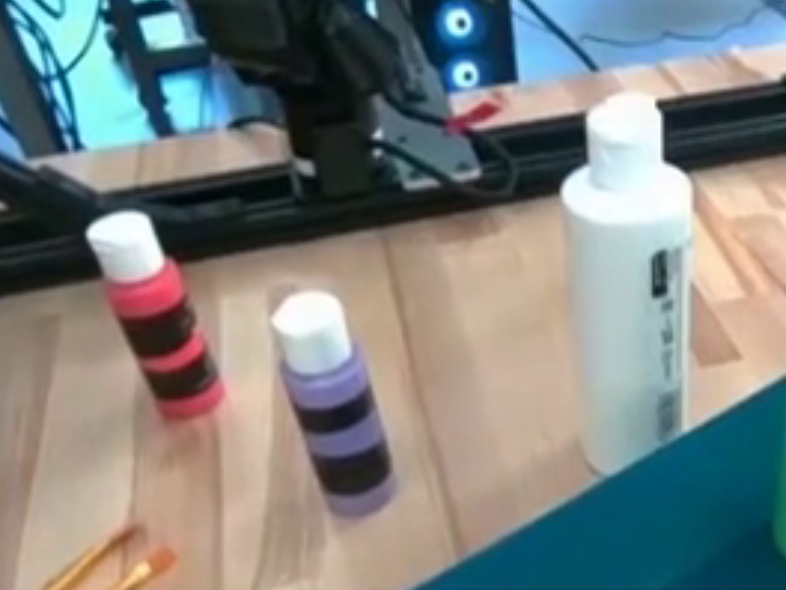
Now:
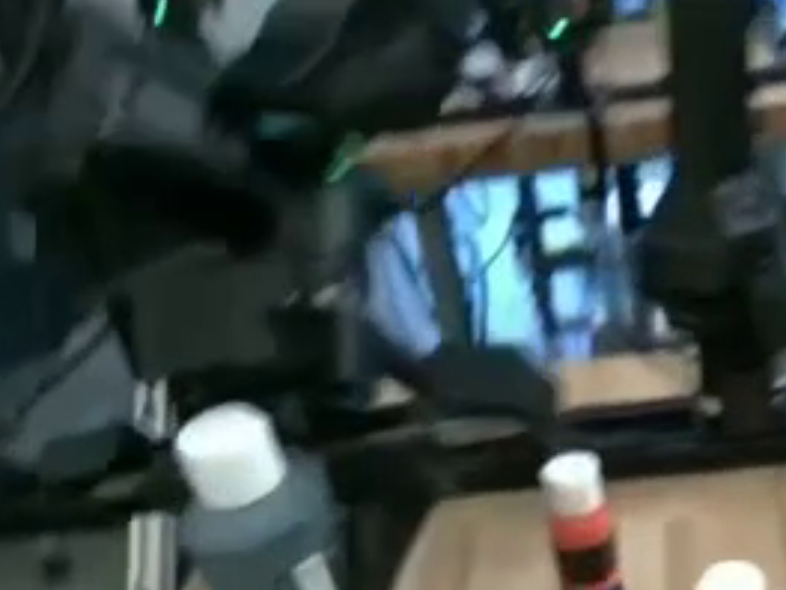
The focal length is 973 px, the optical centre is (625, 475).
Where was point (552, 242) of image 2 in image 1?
[156, 41]
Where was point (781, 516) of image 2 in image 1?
[391, 273]
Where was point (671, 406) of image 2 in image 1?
[266, 174]
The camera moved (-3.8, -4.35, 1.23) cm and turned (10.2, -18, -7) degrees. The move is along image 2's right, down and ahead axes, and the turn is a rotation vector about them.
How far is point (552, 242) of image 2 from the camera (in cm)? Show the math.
Same point in image 1: (156, 41)
Lens distortion: small
Without the rotation = (156, 41) rotated by (-10.2, 18, 7) degrees = (546, 234)
Disparity in y = 234 − 242 = -8 px, too small to triangulate
Depth ≈ 294.5 cm
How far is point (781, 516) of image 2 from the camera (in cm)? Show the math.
Same point in image 1: (391, 273)
Lens distortion: small
Without the rotation = (391, 273) rotated by (-10.2, 18, 7) degrees = (718, 445)
Disparity in y = 445 − 516 = -71 px
Pixels from centre = 445 − 475 = -30 px
Depth = (focal length × move down − pixels from centre × move ahead) / disparity = (973 × (-4.35) − (-30) × 1.23) / (-71) = (-4232.55 − (-36.9)) / (-71) = -4195.65 / (-71) = 59.1 cm
